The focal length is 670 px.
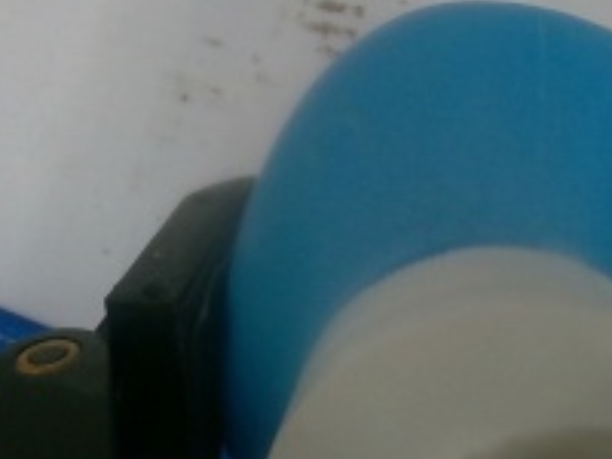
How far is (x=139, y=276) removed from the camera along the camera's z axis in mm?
81

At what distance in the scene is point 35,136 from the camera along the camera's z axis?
359mm

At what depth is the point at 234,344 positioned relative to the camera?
85 millimetres

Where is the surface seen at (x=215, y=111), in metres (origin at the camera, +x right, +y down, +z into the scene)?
(-0.045, -0.060, 0.339)

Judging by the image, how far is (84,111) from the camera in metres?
0.351

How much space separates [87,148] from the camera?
35.6cm

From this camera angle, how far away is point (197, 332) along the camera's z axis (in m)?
0.081

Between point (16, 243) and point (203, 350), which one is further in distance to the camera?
point (16, 243)

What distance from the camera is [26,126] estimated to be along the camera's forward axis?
1.176 feet

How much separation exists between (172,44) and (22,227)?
0.131 m

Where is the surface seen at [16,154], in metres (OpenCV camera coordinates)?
(-0.151, -0.040, 0.363)

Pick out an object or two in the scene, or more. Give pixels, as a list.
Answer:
- blue bottle [488,148]

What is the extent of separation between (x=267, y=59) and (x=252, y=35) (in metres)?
0.014

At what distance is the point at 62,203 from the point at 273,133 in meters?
0.121

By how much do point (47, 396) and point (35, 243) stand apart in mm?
329

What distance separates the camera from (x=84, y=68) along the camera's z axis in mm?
345
